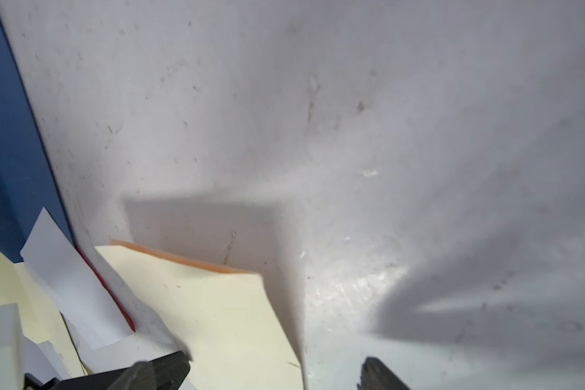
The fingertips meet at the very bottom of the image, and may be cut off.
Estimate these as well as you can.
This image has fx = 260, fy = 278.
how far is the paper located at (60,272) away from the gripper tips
26.8cm.
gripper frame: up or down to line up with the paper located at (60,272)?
Down.
